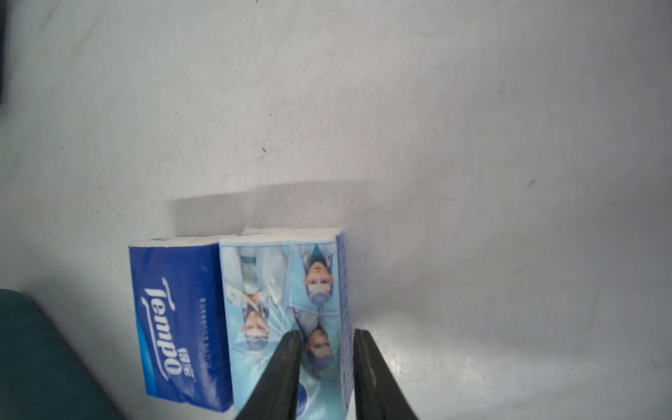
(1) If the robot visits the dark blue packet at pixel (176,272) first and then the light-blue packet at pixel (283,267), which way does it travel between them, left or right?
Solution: right
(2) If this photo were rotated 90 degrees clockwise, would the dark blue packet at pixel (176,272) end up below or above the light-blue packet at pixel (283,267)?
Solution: above
